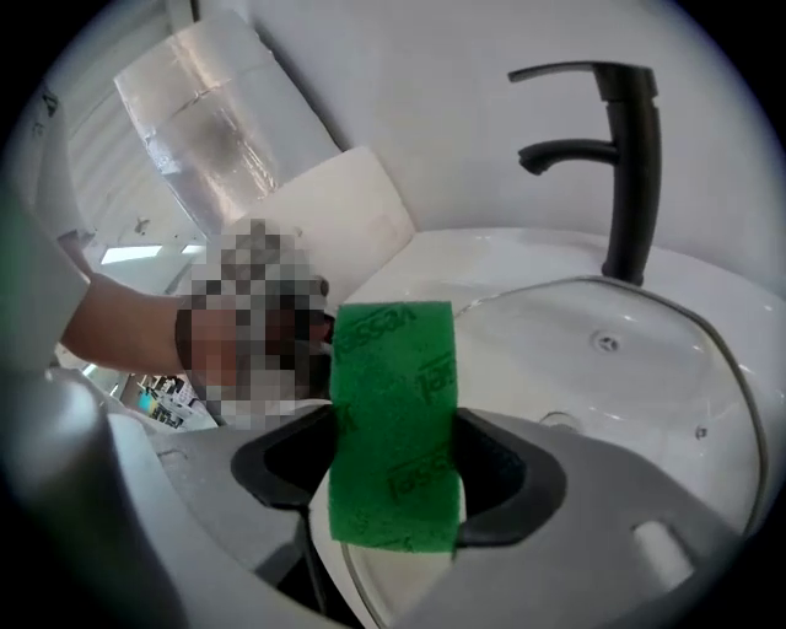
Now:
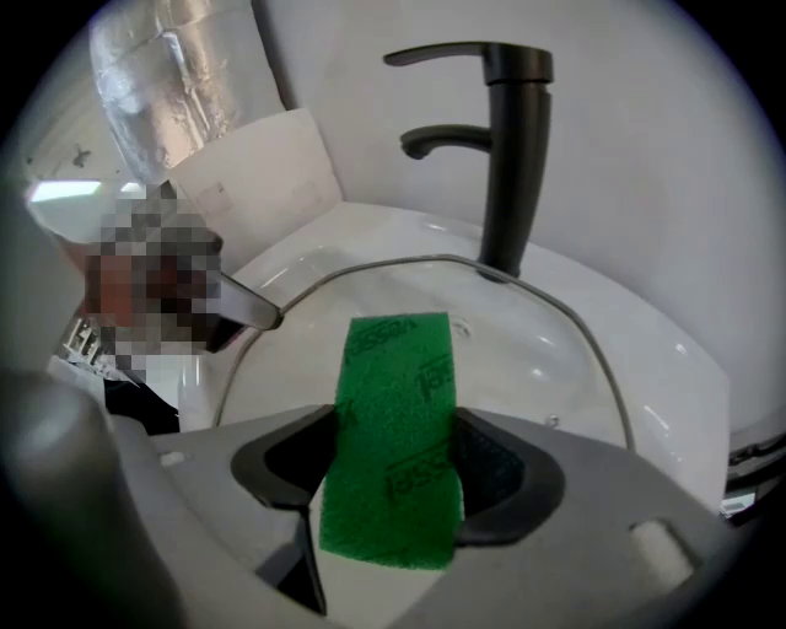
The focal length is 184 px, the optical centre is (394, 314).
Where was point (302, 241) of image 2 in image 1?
[395, 275]
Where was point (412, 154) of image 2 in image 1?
[532, 169]
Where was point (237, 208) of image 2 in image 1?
[319, 250]
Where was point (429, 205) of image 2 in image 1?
[520, 220]
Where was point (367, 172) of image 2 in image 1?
[444, 198]
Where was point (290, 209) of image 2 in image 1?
[370, 246]
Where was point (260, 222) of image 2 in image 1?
[344, 262]
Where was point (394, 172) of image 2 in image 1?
[476, 193]
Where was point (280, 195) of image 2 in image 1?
[359, 234]
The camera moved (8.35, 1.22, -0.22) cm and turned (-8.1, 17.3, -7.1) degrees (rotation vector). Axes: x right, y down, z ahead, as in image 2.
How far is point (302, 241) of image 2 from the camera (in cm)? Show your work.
In image 1: (395, 275)
Lens distortion: too large to triangulate
Estimated depth ≈ 30.2 cm
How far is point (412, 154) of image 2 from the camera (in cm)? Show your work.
In image 1: (532, 169)
Lens distortion: too large to triangulate
Estimated depth ≈ 13.4 cm
